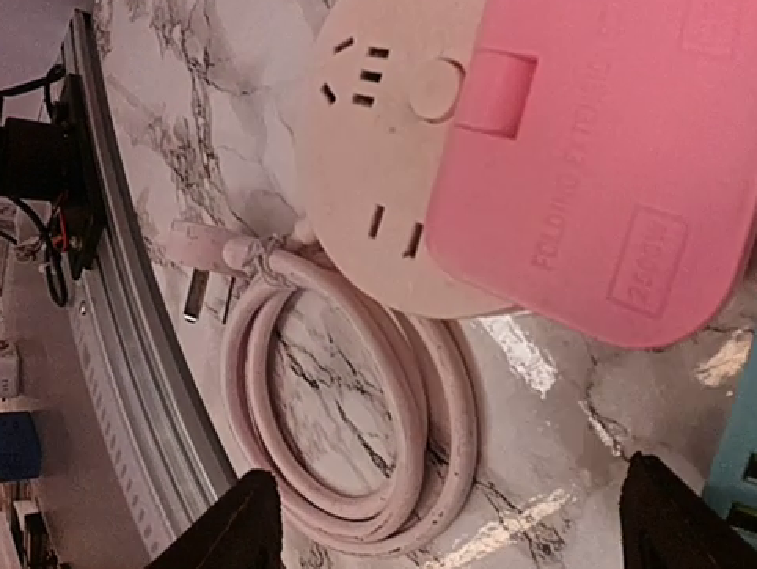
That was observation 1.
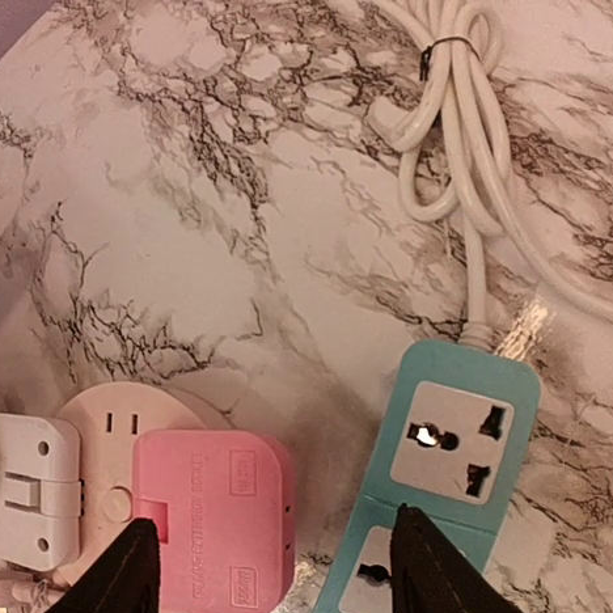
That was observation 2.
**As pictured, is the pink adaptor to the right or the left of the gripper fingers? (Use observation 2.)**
left

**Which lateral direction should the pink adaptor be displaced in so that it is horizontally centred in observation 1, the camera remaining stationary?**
left

